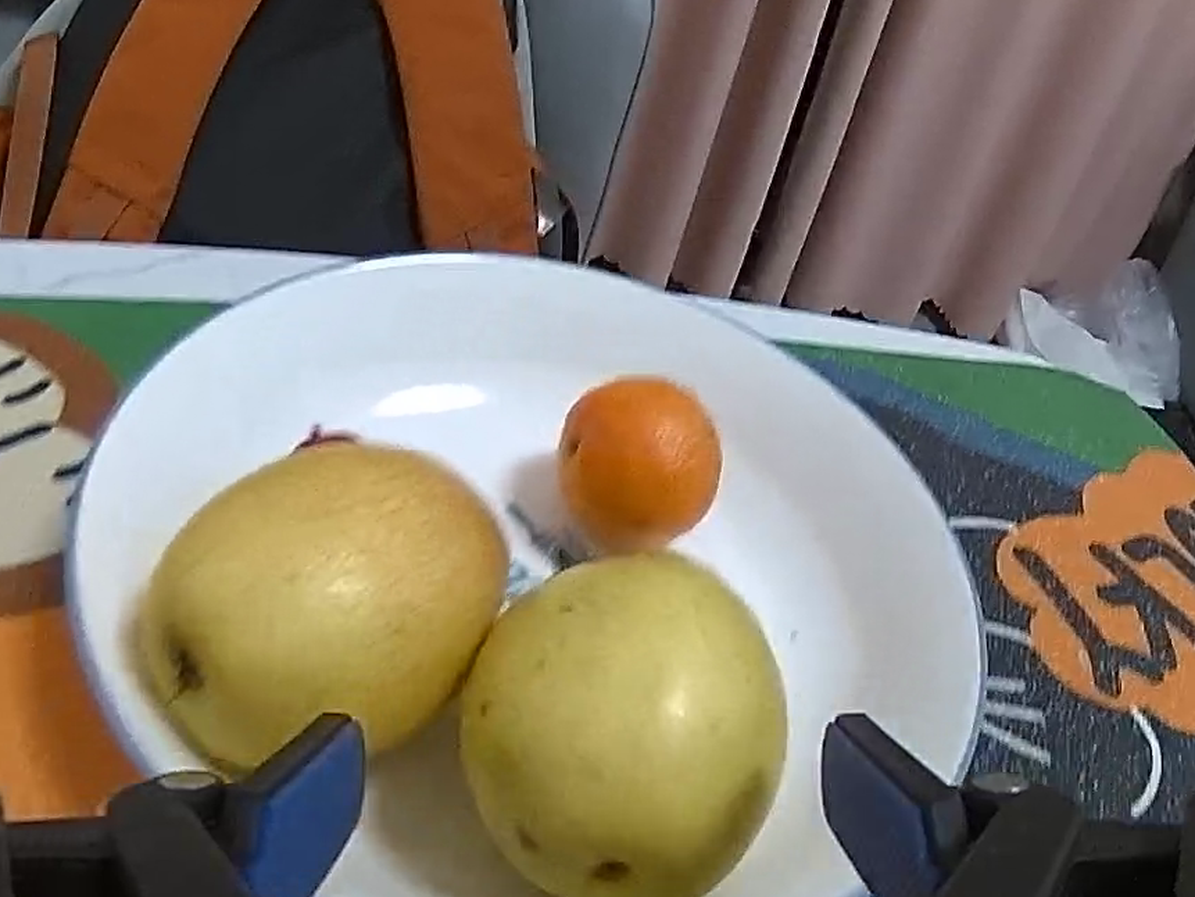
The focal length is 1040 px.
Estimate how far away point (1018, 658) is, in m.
0.287
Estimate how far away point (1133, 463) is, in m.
0.381
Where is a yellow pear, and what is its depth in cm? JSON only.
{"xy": [343, 579], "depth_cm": 17.1}
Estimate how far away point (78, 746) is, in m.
0.201
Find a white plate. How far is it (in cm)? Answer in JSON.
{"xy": [458, 360], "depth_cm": 28.8}
